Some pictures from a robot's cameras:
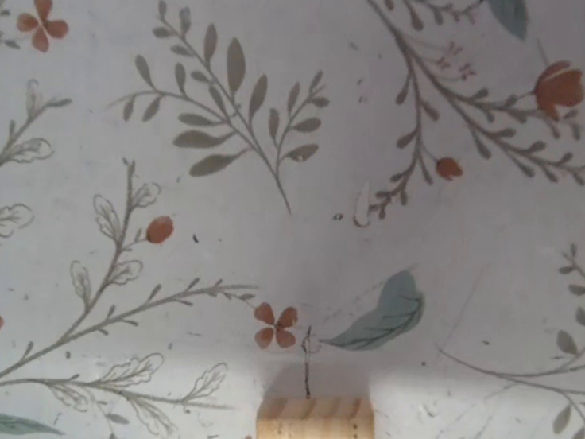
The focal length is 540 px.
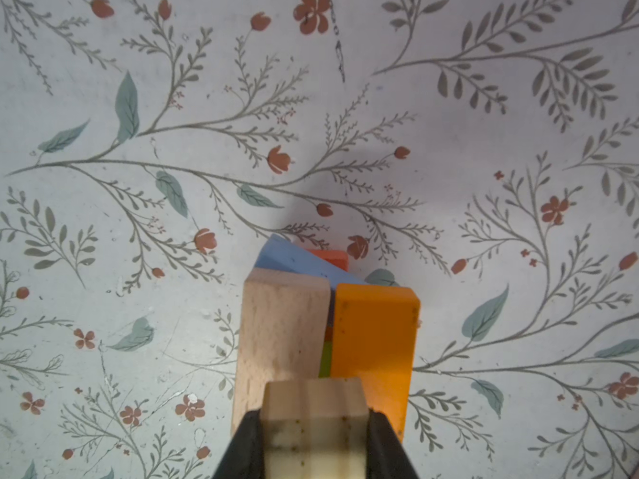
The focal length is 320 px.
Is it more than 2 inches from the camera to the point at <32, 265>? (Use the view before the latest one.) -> Yep
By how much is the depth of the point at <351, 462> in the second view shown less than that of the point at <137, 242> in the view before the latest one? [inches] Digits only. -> 2.2
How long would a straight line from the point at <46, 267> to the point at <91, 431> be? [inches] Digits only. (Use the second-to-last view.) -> 1.8
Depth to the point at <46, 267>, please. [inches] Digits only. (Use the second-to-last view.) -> 5.7
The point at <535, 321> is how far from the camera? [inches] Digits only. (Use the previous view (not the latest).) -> 5.3
